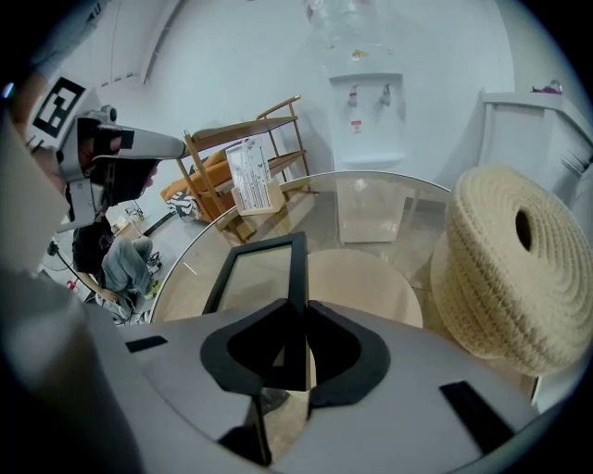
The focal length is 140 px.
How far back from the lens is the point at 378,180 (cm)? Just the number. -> 32.8
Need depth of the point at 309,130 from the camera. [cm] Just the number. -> 86.7
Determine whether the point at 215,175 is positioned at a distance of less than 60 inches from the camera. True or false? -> True.
